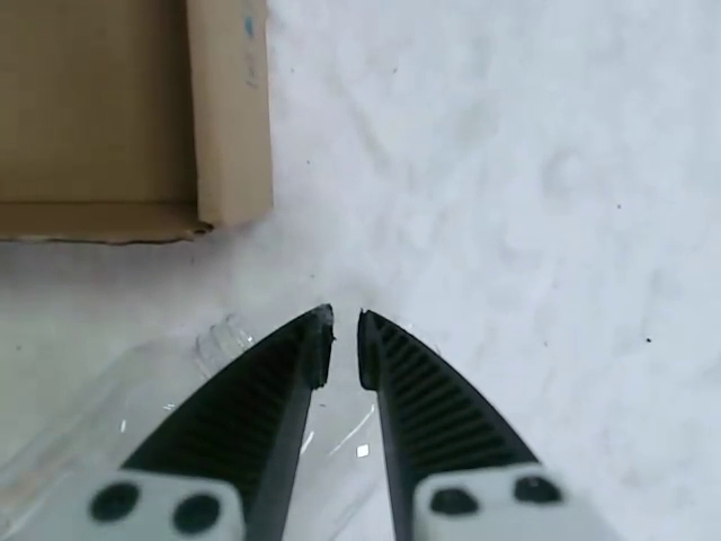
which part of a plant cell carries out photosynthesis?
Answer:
the chloroplast
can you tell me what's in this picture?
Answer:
a gripper with two dark ridged fingers is over a whitish surface, with clear plastic bottle-like items below it and an open cardboard box at the upper left.
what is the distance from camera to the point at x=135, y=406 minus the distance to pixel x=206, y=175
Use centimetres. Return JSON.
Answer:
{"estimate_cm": 6.7}
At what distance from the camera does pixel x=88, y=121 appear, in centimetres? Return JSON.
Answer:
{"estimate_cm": 15.6}
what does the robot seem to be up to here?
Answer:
it looks like it's about to pick up a clear plastic item, maybe to put it in the box.
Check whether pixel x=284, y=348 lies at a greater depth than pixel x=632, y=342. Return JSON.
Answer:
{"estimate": false}
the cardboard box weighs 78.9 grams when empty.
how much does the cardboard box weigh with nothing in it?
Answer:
it weighs 78.9 grams when empty.
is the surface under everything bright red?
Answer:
no, it's whitish
